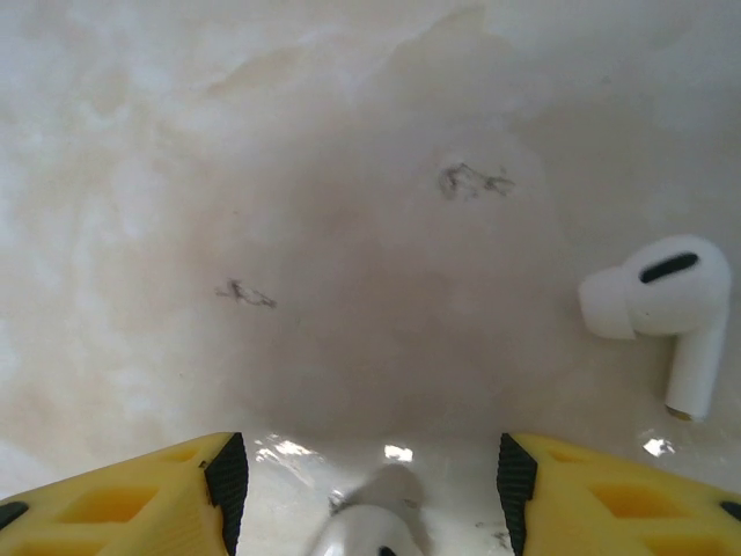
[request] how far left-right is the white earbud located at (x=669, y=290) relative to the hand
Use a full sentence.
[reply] To line the gripper up with the white earbud located at (x=669, y=290), it needs to move 1.8 in right.
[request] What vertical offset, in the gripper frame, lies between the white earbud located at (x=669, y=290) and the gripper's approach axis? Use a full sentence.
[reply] In the wrist view, the vertical jog that puts the tool tip in line with the white earbud located at (x=669, y=290) is 1.6 in up.
